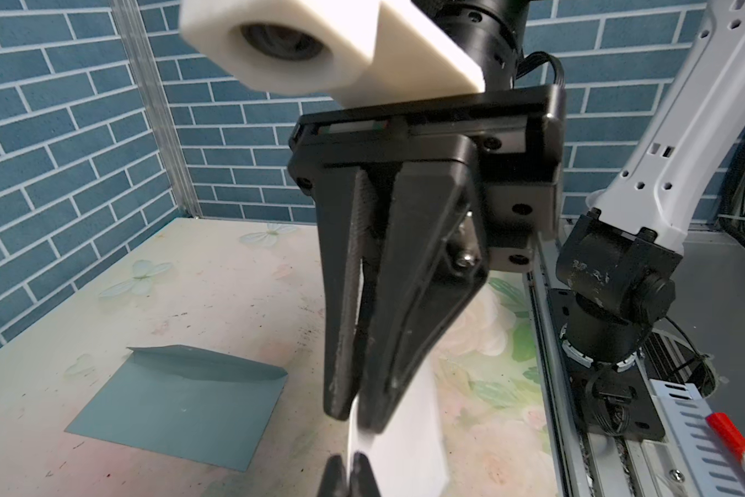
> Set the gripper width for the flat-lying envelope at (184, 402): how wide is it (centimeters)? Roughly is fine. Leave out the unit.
12
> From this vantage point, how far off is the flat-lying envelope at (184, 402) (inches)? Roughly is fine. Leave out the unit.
17
